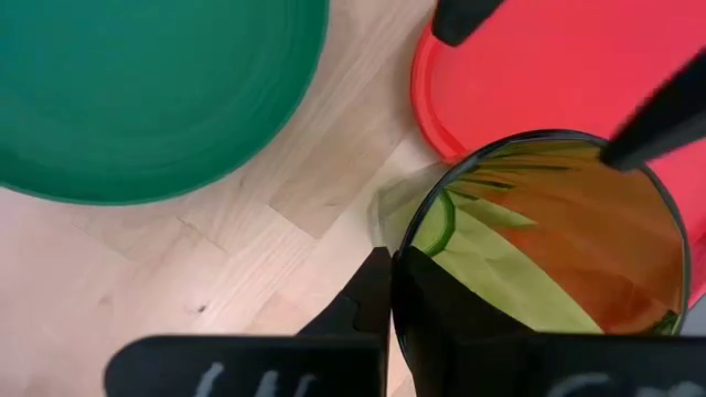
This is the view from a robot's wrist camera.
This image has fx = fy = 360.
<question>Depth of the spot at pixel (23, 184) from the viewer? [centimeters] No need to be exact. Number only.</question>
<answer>19</answer>
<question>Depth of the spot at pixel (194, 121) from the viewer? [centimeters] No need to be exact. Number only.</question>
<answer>23</answer>
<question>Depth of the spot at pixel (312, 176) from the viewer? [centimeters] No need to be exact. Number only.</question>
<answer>26</answer>
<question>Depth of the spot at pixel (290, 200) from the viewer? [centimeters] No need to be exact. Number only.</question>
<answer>26</answer>
